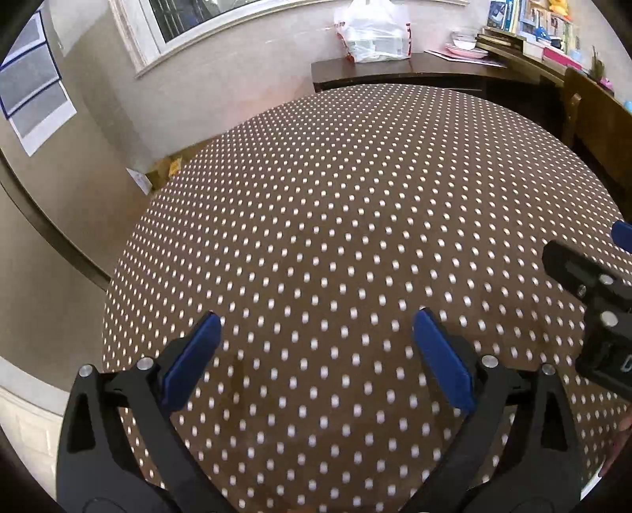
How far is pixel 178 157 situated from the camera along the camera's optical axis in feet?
3.717

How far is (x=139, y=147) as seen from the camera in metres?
1.050

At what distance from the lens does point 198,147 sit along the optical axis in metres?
1.116

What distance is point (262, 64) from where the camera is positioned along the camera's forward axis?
2.745 feet

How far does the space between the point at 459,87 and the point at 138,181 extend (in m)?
1.452

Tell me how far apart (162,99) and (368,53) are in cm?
98.4

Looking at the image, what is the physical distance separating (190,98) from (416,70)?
39.24 inches

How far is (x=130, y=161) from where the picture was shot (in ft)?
3.617

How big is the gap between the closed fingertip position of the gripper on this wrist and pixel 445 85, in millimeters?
820

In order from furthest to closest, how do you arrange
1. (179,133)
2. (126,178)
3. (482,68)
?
1. (179,133)
2. (126,178)
3. (482,68)

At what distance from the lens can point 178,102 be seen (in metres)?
0.908

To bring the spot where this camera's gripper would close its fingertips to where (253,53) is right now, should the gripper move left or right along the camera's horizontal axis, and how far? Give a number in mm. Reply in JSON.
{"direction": "left", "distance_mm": 274}

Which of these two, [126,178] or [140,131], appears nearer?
[126,178]

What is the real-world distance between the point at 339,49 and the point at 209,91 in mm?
627

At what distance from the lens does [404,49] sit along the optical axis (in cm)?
63.8

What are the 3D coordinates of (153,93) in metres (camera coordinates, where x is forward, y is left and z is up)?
(0.832, 0.813, 0.763)

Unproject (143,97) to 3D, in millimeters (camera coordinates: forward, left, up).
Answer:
(832, 885, 761)

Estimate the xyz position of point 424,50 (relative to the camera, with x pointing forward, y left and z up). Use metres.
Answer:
(0.763, -0.493, 0.896)

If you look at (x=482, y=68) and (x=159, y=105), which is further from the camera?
(x=159, y=105)

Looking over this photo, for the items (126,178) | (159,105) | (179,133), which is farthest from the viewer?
(179,133)

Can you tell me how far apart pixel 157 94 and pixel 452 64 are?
1326 millimetres

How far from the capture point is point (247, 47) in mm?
760

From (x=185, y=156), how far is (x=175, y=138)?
12.0 centimetres

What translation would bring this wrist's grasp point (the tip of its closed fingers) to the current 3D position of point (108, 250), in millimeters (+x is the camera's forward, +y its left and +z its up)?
(516, 761, 18)

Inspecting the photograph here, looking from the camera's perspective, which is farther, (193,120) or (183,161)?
(183,161)

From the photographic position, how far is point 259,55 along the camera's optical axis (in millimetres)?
798
